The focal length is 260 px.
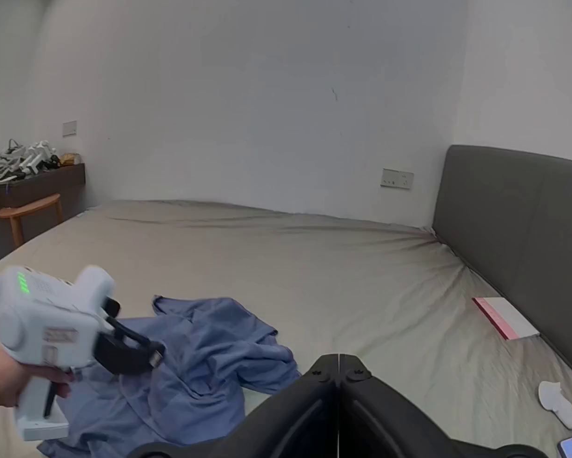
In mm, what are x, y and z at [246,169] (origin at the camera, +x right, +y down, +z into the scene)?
(-217, -320, 1404)

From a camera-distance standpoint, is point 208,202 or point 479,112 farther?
point 208,202

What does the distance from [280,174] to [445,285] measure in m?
0.97

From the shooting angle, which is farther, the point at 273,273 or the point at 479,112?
the point at 479,112

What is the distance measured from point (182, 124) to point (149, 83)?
0.36 m

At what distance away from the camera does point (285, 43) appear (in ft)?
3.84

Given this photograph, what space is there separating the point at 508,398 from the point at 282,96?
4.832 ft

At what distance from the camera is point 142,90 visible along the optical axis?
1.32 metres

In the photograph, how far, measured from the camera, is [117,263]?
0.79 m

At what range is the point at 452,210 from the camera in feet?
3.61

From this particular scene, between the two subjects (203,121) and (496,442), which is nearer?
(496,442)

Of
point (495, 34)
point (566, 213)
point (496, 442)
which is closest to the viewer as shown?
point (496, 442)

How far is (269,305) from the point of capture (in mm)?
655

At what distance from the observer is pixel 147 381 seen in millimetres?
361

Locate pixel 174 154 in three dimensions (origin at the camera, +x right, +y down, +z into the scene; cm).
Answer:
(-65.0, -42.2, 142.0)

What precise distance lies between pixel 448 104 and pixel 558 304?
3.825ft

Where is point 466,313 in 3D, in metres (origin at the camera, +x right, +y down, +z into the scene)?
(0.510, 0.243, 0.607)

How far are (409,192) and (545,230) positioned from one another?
85.4 cm

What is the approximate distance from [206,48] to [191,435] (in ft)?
5.26

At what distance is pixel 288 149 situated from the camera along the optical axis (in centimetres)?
134.8

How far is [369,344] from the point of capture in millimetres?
518

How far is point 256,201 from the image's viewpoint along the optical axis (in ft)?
4.76

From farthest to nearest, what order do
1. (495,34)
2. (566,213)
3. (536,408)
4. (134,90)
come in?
(134,90) > (495,34) > (566,213) > (536,408)
